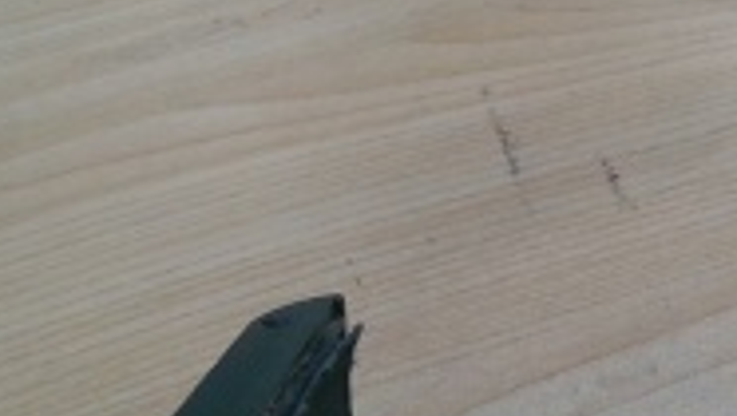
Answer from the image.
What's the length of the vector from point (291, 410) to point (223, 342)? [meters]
0.116 meters.
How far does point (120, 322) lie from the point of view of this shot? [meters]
0.203 meters.
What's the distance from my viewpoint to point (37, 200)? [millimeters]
229 millimeters.
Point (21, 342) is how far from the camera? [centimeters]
20.5 centimeters.
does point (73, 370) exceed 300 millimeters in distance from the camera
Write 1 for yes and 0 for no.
0
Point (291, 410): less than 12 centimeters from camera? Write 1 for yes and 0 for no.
1
